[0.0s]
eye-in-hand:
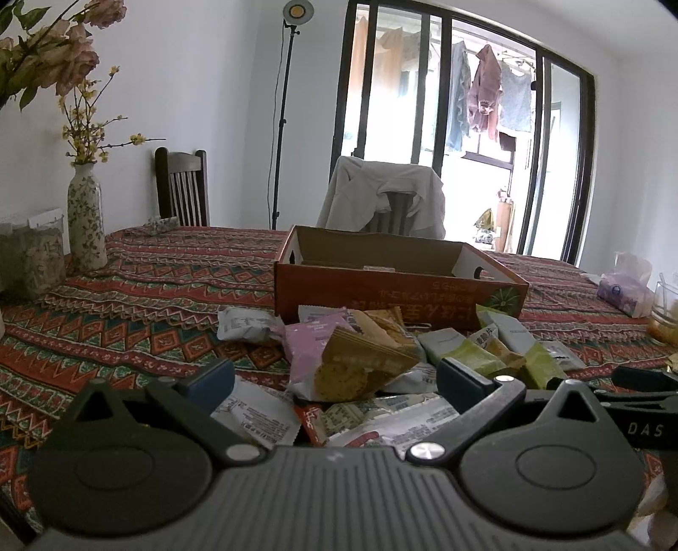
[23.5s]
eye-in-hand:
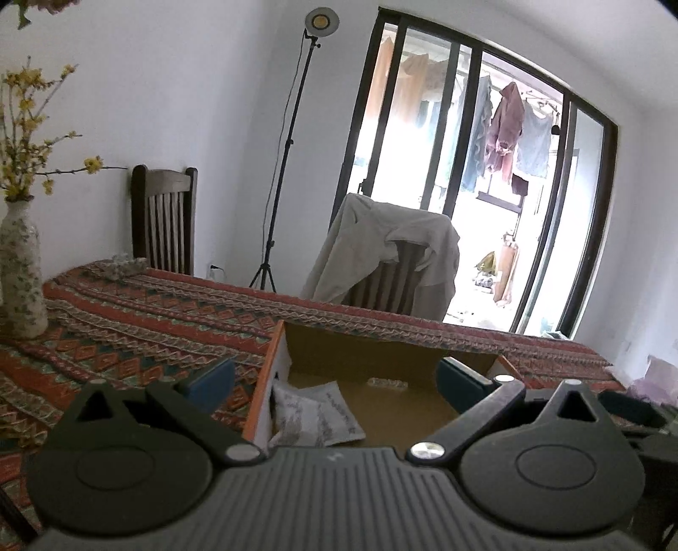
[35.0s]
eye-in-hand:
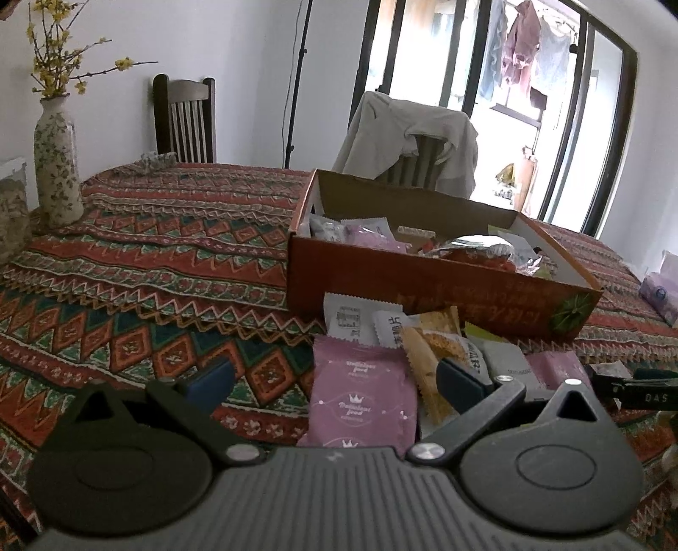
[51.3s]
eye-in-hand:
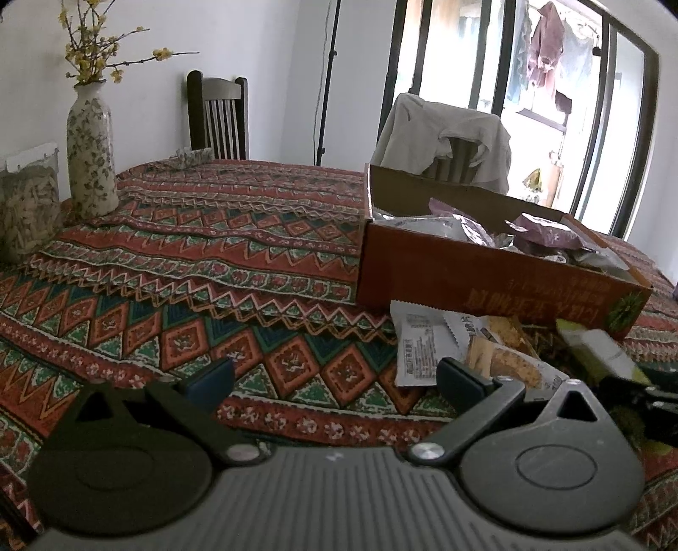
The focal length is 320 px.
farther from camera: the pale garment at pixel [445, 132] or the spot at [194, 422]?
the pale garment at pixel [445, 132]
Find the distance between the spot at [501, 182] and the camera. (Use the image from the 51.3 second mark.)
107.8 cm
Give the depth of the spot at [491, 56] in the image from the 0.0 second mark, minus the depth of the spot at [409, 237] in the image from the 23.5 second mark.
102.7 cm
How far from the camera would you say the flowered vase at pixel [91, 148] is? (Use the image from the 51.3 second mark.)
29.5 cm
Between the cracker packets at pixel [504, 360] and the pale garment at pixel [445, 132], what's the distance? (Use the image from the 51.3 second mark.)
113.7 cm
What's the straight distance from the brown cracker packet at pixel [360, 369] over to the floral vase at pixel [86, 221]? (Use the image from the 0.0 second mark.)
52.1 cm
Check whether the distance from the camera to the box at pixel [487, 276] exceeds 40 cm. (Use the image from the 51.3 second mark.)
nope
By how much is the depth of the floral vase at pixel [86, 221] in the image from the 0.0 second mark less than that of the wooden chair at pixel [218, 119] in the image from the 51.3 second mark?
44.5 cm
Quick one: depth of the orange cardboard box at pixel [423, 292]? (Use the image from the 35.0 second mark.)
25.0 cm
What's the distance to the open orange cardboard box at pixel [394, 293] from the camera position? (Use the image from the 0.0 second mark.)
35.9 cm
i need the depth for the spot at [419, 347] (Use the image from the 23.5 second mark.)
41.7 cm
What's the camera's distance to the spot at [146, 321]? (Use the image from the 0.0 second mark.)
32.7 cm
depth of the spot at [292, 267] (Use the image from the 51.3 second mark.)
29.0 cm
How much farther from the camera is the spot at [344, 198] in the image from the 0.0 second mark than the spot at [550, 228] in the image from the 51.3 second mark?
106.9 cm
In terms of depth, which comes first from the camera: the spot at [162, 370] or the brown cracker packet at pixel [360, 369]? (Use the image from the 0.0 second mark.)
the brown cracker packet at pixel [360, 369]
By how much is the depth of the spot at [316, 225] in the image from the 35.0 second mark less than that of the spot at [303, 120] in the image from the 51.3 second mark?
139.0 cm
